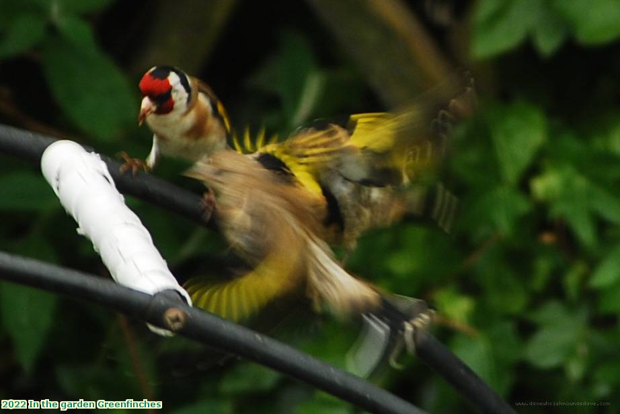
How wide is the green leaf near 89,89 where the fingers would close on it (millimetres)? Number only.
39

Estimate the physical length of the goldfinch near 319,152 from the picture. [millimetres] Number only.
131

Width of the white tape wrapped on wire near 107,219 greater than 40 mm? Reply YES or NO.
NO

Compute the real length of the white tape wrapped on wire near 107,219. [millimetres] Number only.
73

